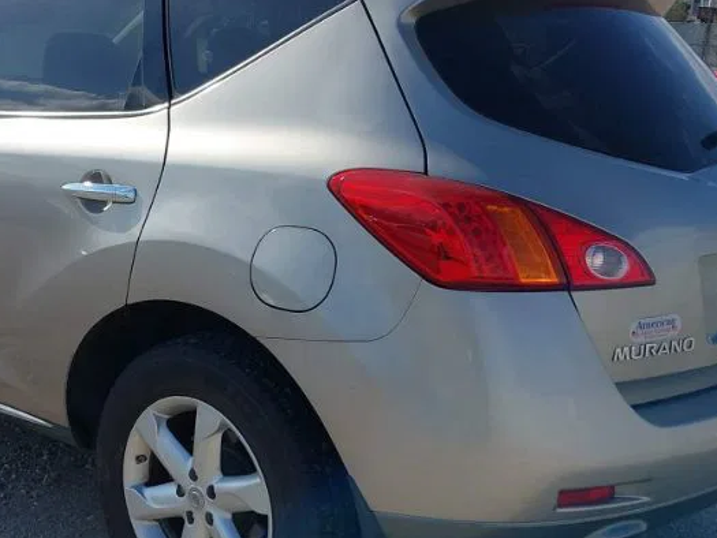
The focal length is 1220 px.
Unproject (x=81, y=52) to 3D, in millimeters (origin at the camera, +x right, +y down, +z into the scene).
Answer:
(-811, -635, 3525)

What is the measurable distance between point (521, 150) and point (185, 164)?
0.85m

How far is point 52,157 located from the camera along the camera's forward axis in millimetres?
3344

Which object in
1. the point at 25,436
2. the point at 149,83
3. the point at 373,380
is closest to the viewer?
the point at 373,380

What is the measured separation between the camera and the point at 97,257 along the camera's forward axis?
3190 millimetres

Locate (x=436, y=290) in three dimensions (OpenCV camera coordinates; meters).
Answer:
(0.17, 0.05, 2.67)

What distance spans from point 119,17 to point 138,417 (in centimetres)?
117

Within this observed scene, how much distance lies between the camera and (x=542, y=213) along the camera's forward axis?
2.72m

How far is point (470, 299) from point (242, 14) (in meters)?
1.09

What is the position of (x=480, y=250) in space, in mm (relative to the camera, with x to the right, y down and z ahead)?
(260, -39, 2681)

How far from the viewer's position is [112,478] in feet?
10.7

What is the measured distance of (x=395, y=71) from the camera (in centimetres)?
289

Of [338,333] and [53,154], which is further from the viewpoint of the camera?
[53,154]

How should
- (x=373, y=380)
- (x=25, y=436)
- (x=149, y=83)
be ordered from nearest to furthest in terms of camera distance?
(x=373, y=380), (x=149, y=83), (x=25, y=436)

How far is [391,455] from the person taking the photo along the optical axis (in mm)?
2739

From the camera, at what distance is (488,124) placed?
281 cm

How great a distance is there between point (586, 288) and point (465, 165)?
377 millimetres

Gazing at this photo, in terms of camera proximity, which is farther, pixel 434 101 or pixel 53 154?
pixel 53 154

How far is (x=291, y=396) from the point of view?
2903 mm

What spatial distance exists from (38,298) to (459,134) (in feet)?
4.32

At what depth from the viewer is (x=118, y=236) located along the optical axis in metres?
3.15

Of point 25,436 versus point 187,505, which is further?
point 25,436

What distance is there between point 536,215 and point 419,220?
251 mm
